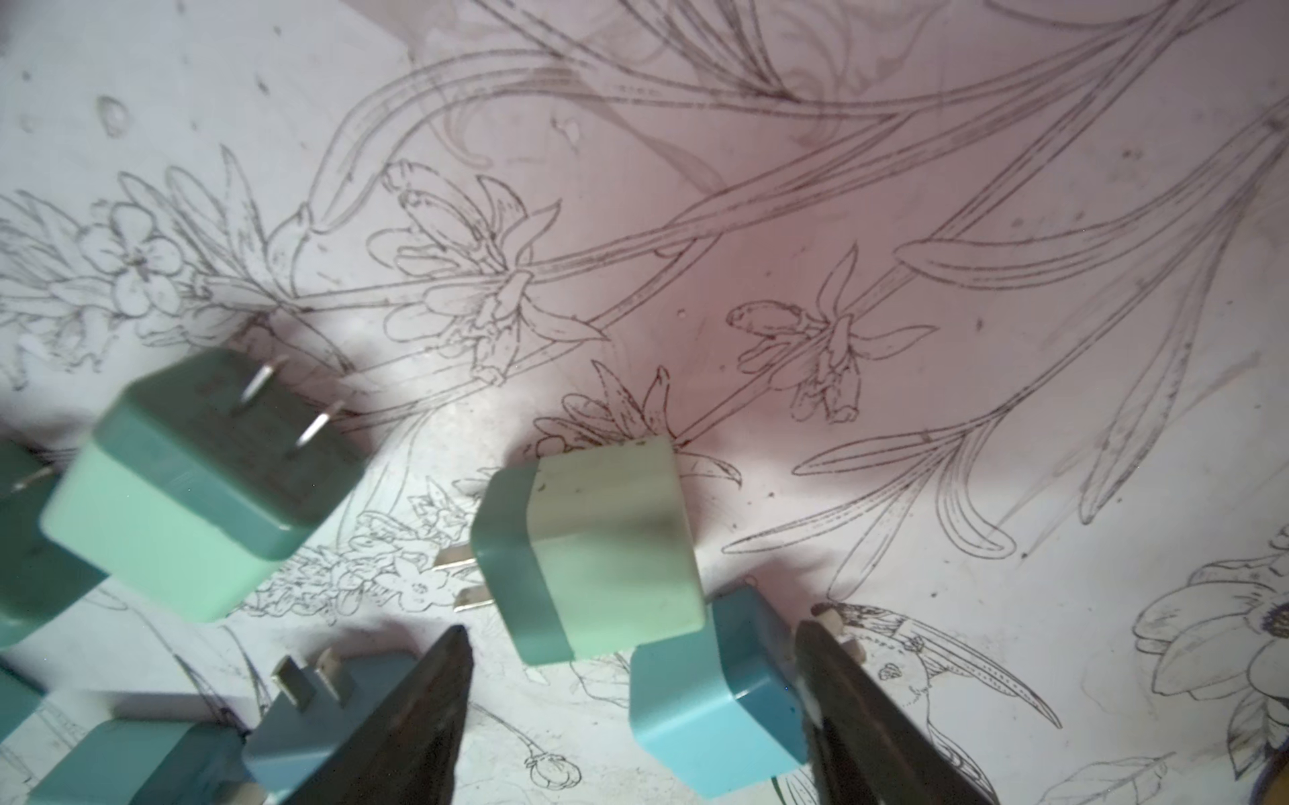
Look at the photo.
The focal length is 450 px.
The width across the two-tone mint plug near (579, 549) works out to 4.5 centimeters.
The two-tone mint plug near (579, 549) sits 9.5 centimeters from the camera.
